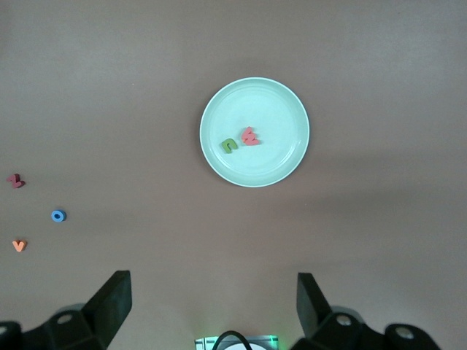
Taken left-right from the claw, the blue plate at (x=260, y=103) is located 2.3 inches right.
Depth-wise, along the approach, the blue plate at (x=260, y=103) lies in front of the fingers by 14.5 inches.
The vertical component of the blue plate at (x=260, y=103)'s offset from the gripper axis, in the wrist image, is 5.9 inches up.
